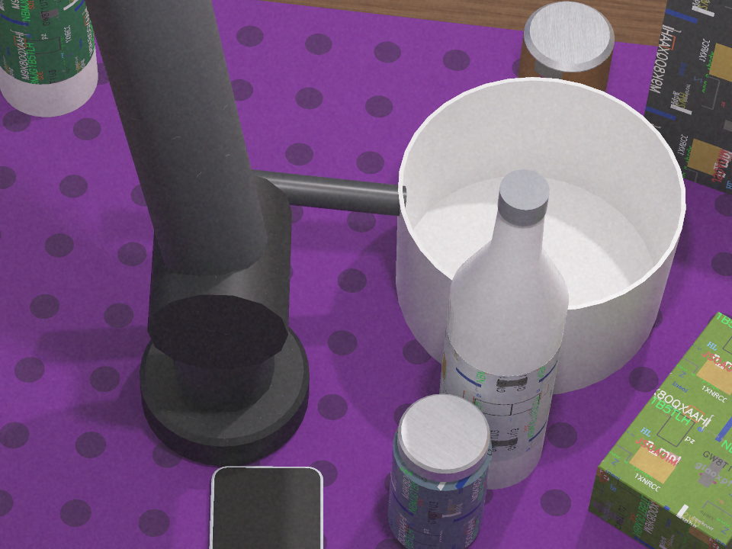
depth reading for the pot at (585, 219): 5.9 feet.
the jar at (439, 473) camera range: 5.1 feet.
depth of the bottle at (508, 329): 5.0 feet.
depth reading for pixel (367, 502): 5.5 feet.
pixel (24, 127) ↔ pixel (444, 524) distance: 1.6 feet.
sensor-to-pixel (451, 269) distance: 5.8 feet.
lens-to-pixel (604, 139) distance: 5.8 feet.
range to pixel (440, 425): 5.1 feet.
